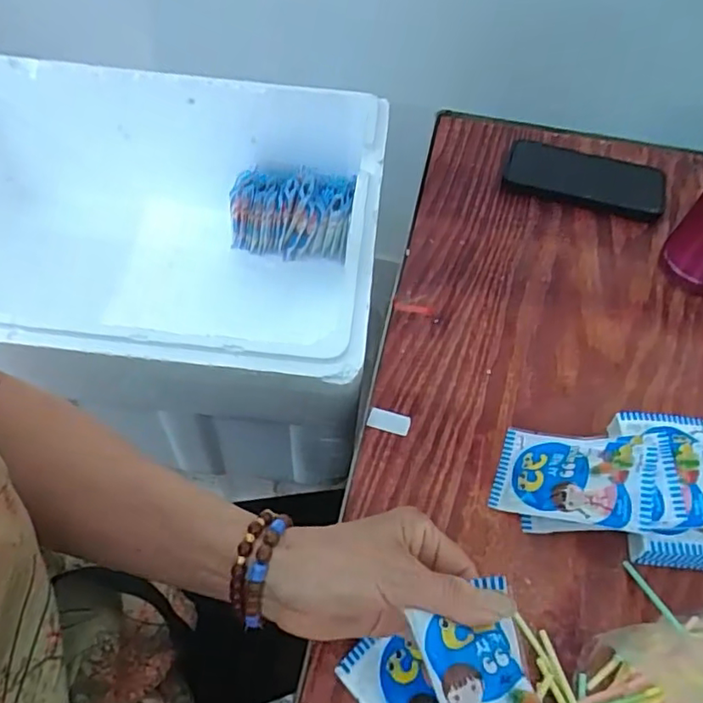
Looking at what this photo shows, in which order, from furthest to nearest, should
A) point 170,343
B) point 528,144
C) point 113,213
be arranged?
point 113,213 → point 528,144 → point 170,343

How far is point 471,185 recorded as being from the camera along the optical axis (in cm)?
64.0

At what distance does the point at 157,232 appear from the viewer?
0.84 m

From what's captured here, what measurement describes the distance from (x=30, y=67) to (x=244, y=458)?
557 mm

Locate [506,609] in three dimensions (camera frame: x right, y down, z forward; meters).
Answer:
(0.078, 0.130, 0.294)

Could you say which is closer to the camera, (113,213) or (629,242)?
(629,242)

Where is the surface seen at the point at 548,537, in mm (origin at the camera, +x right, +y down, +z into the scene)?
(139, 130, 408)

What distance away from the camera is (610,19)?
663 millimetres

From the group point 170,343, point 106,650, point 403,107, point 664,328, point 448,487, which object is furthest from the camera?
point 403,107

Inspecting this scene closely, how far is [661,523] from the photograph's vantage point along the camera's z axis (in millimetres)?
379

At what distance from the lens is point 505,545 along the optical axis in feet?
1.33

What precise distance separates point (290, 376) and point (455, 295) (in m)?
0.18

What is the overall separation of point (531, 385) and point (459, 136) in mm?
353

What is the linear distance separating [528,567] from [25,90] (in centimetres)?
79.2

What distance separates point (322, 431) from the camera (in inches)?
21.29

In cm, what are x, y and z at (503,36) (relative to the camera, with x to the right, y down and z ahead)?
(18.9, -38.9, 72.0)

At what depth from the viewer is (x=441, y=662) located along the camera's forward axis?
0.28 meters

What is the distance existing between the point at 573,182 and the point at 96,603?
58.8 centimetres

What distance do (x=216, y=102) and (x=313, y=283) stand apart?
262 mm

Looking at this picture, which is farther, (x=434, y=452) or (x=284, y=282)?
(x=284, y=282)

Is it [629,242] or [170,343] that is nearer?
[170,343]

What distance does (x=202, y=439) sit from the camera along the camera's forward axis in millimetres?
567

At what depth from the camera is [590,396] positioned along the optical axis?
48.2cm
